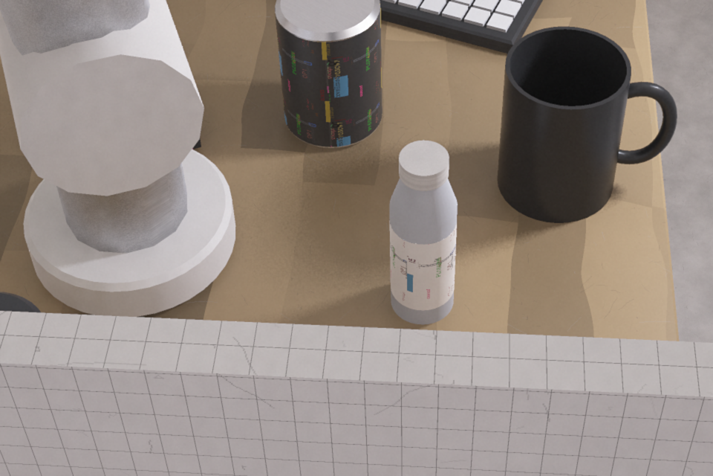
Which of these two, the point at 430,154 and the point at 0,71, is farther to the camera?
the point at 0,71

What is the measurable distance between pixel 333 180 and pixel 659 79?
1483 mm

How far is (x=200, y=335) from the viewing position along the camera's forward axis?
419 millimetres

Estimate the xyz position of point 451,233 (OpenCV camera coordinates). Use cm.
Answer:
(5.9, -0.3, 84.7)

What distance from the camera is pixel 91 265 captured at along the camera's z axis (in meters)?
0.897

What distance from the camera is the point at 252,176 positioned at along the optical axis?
99.7 centimetres

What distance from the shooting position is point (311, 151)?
1.013 m

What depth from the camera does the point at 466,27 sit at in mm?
1080

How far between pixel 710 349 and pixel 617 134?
1.719 feet

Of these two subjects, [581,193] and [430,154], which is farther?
[581,193]

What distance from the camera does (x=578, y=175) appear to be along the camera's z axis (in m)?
0.924

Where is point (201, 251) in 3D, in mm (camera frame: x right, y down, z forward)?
(-102, 9, 904)

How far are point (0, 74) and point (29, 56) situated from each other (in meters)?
0.311

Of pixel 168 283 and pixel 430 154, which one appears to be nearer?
pixel 430 154

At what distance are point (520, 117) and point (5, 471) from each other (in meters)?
0.522

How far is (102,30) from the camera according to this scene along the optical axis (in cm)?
76.9

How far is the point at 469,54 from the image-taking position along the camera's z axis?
1.080 m
